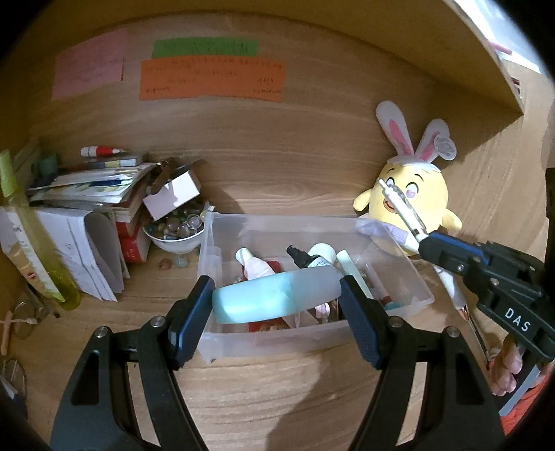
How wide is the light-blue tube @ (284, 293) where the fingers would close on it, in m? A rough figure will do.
0.02m.
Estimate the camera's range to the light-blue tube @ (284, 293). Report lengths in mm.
106mm.
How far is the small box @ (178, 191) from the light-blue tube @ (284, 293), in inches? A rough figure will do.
8in.
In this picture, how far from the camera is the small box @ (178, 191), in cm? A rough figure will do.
24cm.
